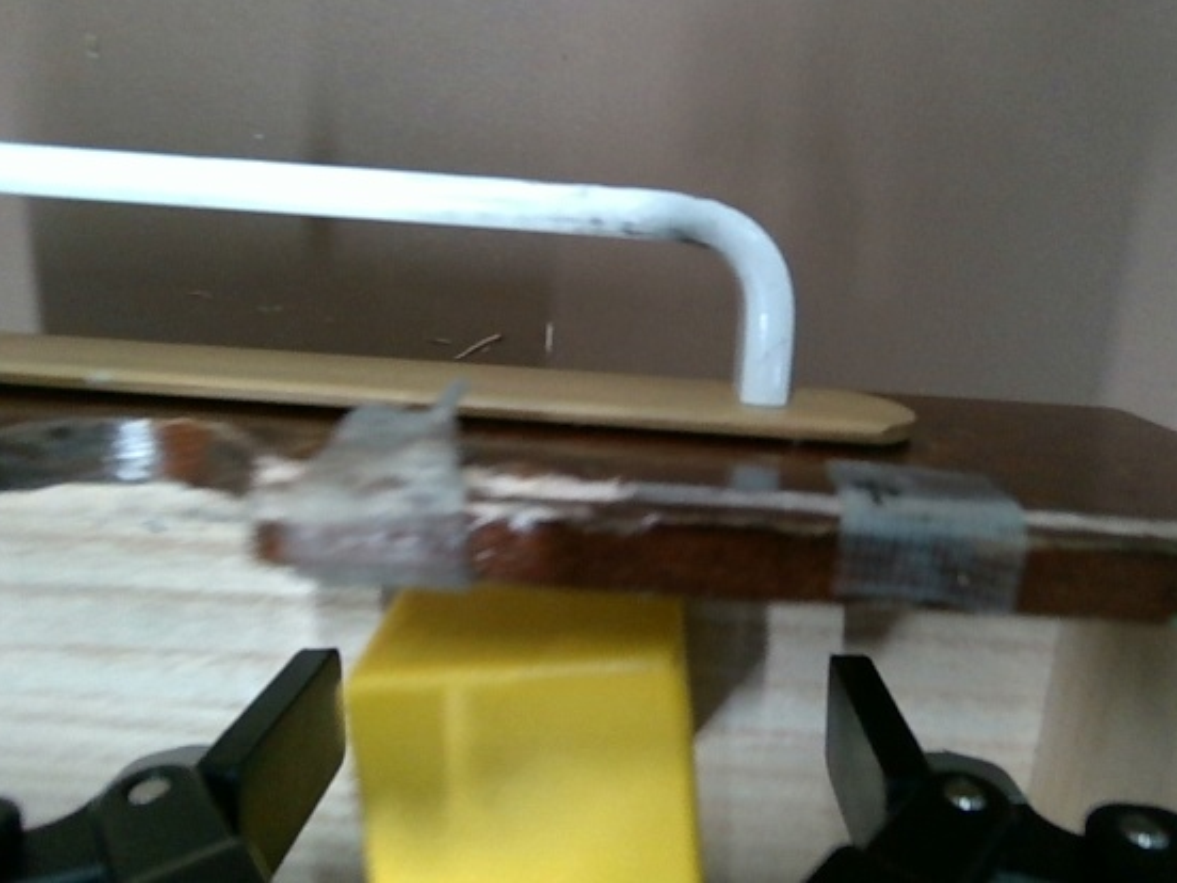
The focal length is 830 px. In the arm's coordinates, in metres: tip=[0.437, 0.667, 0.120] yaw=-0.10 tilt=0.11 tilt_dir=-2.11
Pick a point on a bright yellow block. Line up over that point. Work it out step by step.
Bright yellow block: at (521, 717)
Spot straight below the gripper: (592, 674)
Error right in the image: about -0.005 m
Error up in the image: about 0.020 m, after correcting for the viewing angle (in raw pixels, the point is below the landing spot)
Image right, in the arm's axes = (cos(yaw), sin(yaw)) = (cos(-0.10), sin(-0.10)) = (0.995, -0.100)
Image up, in the arm's axes = (-sin(yaw), cos(yaw)) = (0.100, 0.995)
Move = error right * image right + error up * image up = -0.005 * (0.995, -0.100) + 0.020 * (0.100, 0.995) = (-0.003, 0.020) m
Goal = tip + move = (0.437, 0.667) + (-0.003, 0.020) = (0.434, 0.687) m
Length of the move = sqrt((-0.003)^2 + 0.020^2) = 0.02022 m
Lined up already (within 0.02 m)? 0.02022 >= 0.02, so no
